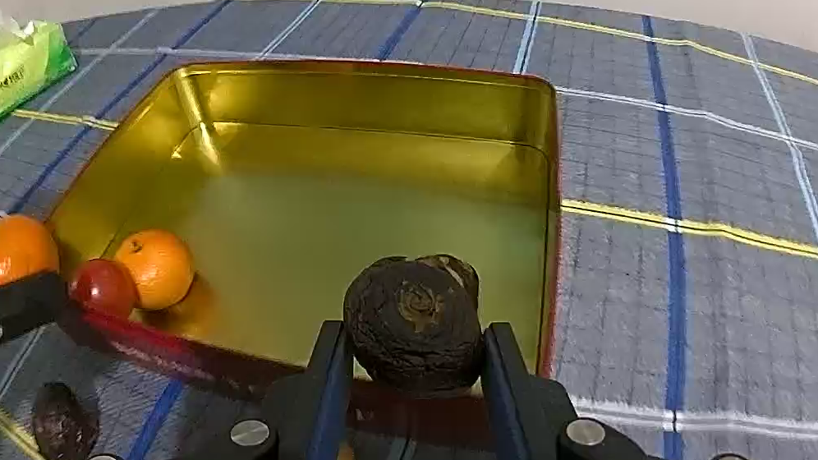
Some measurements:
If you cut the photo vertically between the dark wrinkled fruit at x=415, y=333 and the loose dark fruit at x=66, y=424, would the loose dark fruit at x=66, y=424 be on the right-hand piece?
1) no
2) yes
1

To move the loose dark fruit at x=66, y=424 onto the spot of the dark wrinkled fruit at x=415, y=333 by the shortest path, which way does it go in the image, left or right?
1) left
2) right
2

